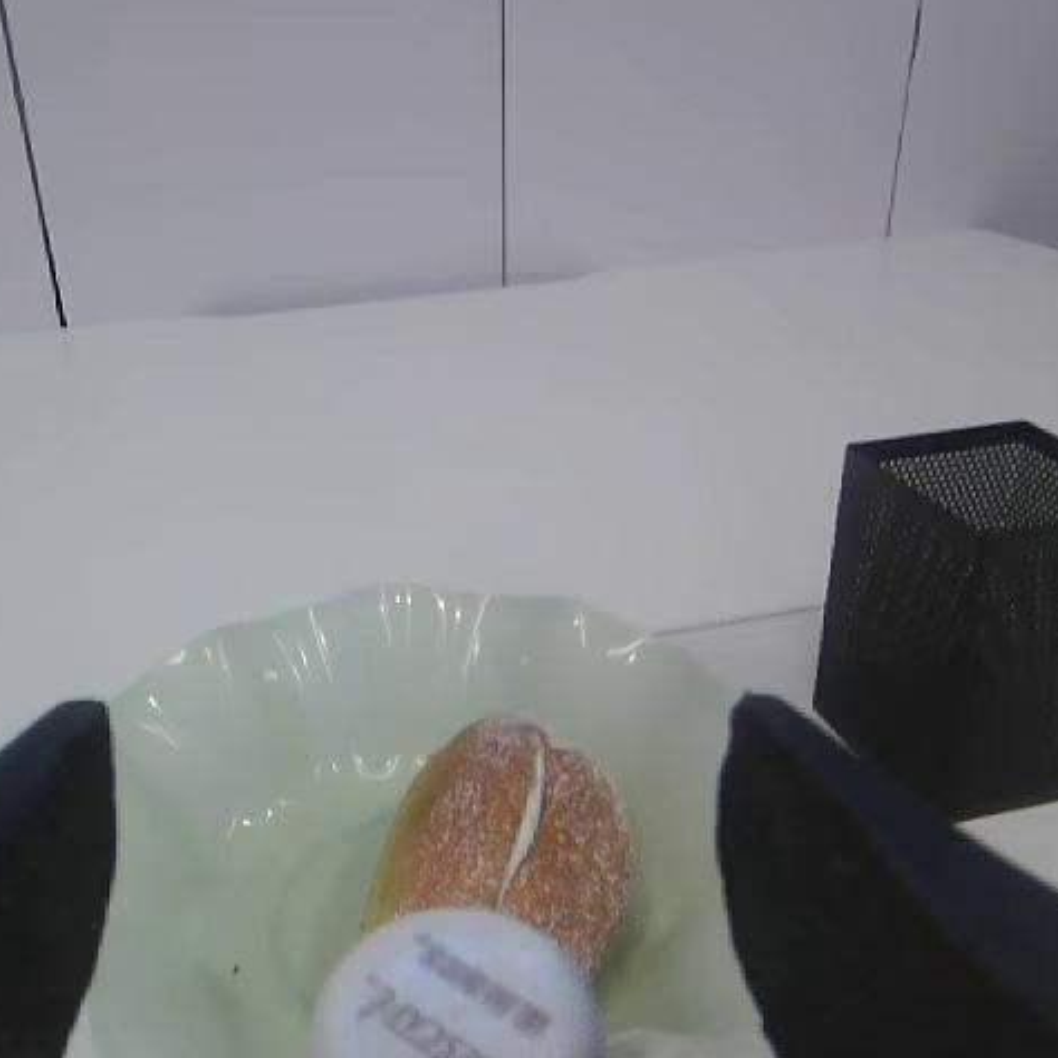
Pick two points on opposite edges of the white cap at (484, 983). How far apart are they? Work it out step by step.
True span ~ 2.8 cm
Opposite edges: (326, 983), (588, 983)
Span in pixels = 588 - 326 = 262 px
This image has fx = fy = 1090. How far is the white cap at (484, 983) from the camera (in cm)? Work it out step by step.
Depth = focal length * true span / span in pixels = 1090 * 2.8 / 262 = 11.6 cm
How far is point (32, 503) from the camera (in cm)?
64.1
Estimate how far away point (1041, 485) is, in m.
0.387
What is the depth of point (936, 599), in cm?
34.3
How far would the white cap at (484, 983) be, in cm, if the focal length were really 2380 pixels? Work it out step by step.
Depth = focal length * true span / span in pixels = 2380 * 2.8 / 262 = 25.4 cm
